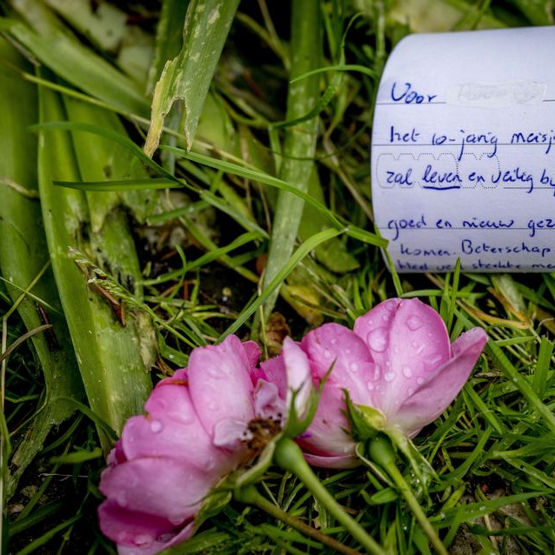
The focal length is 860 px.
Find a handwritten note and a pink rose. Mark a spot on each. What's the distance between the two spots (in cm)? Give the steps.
Handwritten note: pixel (514, 151), depth ≈ 29.5 cm
Pink rose: pixel (383, 373), depth ≈ 25.1 cm
Difference across the image ≈ 8.5 cm
Depth difference = 29.5 − 25.1 = 4.4 cm
Total distance = √(difference across the image² + depth difference²) = √(8.5² + 4.4²) = 9.6 cm
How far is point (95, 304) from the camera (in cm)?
29.3
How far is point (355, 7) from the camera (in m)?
0.353
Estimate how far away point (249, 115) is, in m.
0.359
